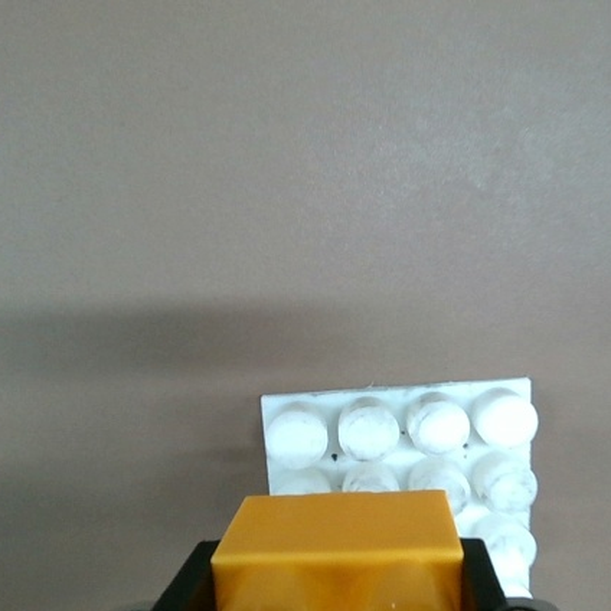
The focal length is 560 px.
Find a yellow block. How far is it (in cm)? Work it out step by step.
Position in the image: (349, 577)
Edges: (216, 591), (460, 591)
Size in the image = 460 − 216 = 244 px
True size ≈ 6.0 cm
Distance = focal length × true size ÷ size in the image = 560 × 6.0 ÷ 244 = 13.8 cm
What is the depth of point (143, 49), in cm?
22.9
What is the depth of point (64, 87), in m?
0.229
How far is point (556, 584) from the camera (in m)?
0.297
